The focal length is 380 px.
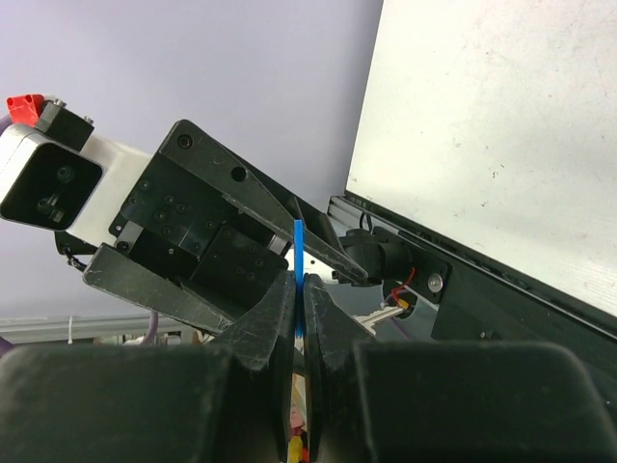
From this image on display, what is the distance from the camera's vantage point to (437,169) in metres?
0.615

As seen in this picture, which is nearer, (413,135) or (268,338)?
(268,338)

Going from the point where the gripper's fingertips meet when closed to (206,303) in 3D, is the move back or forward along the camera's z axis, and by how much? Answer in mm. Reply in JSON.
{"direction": "forward", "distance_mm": 38}

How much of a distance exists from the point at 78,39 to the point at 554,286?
78.8 centimetres

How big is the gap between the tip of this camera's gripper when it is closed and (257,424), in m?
0.092

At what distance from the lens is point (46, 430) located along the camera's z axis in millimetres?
29

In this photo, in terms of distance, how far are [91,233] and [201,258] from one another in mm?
59

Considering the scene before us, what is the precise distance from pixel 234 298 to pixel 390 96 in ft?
2.059

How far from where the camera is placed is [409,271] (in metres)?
0.642

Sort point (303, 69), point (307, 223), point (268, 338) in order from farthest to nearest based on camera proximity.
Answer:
1. point (303, 69)
2. point (307, 223)
3. point (268, 338)

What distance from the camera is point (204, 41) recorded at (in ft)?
2.288

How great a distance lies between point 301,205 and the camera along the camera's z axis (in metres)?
0.233

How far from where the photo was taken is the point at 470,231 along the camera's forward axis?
21.64 inches

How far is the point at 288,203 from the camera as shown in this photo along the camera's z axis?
0.742 feet

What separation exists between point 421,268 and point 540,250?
198mm

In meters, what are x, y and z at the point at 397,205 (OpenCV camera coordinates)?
(0.168, -0.045, 0.700)

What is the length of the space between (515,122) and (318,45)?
455 mm

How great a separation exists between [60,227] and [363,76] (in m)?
0.782

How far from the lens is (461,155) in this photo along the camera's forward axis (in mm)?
571

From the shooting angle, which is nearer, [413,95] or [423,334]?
[423,334]

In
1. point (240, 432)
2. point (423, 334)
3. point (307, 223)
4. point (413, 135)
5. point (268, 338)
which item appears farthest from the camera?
point (413, 135)

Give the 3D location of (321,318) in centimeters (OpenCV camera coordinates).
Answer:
(0.4, 2.2, 9.4)

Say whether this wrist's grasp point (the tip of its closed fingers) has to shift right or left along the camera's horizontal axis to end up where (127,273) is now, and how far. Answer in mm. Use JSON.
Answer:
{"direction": "left", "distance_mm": 87}

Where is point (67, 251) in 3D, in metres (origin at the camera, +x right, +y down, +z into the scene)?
(-0.165, 0.015, 0.261)

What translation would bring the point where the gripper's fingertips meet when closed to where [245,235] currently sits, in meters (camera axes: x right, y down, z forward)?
(-0.032, -0.015, 0.071)

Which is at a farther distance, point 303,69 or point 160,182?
point 303,69

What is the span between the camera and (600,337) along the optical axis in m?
0.395
